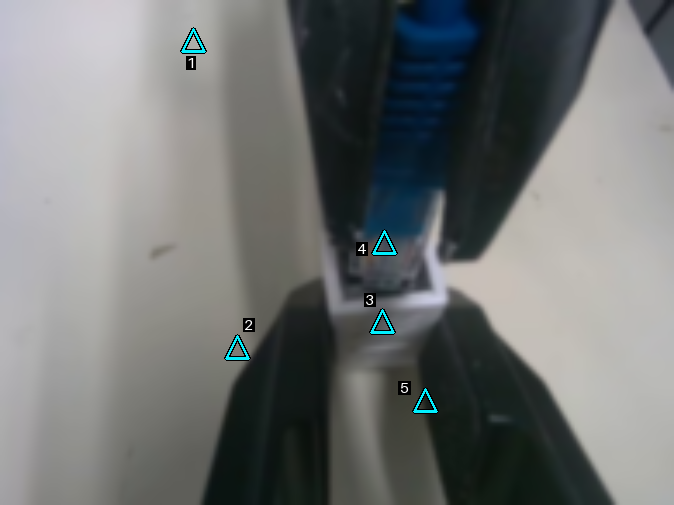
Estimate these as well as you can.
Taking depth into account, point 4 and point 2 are 2.0 in apart.
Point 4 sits 2.5 in from the camera.
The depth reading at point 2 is 3.9 in.
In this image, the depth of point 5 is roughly 3.3 in.
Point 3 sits 2.9 in from the camera.
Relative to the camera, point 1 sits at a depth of 5.7 in.
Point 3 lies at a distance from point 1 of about 5.0 in.
